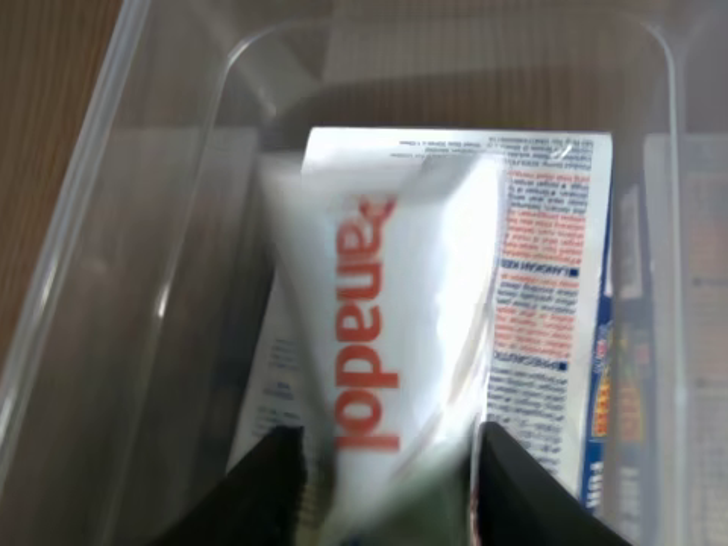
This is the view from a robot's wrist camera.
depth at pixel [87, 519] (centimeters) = 19.8
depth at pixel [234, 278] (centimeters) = 21.0
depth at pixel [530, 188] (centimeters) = 14.3
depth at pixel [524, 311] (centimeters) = 13.3
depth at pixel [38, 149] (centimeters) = 26.7
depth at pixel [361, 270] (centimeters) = 8.2
